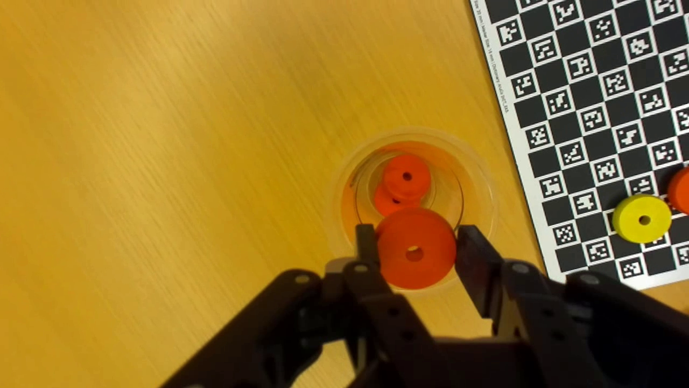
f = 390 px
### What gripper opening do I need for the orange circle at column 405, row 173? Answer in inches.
1.4in.

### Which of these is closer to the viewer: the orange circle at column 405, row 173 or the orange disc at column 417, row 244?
The orange disc.

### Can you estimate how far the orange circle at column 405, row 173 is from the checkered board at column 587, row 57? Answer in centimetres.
15.5cm.

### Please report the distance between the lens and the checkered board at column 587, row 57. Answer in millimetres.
287mm.

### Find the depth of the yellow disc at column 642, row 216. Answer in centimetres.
29.8cm.

